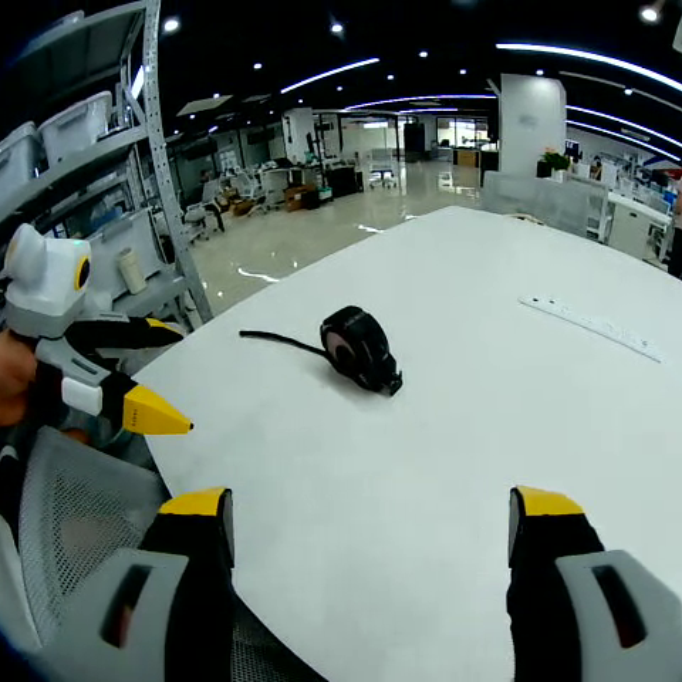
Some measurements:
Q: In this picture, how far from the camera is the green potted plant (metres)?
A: 2.549
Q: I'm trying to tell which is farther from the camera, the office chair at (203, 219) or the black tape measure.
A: office chair
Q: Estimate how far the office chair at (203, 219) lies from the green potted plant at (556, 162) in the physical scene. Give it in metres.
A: 4.989
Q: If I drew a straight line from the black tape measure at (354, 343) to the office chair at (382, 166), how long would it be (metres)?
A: 6.109
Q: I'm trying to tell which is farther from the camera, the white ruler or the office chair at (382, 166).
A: office chair
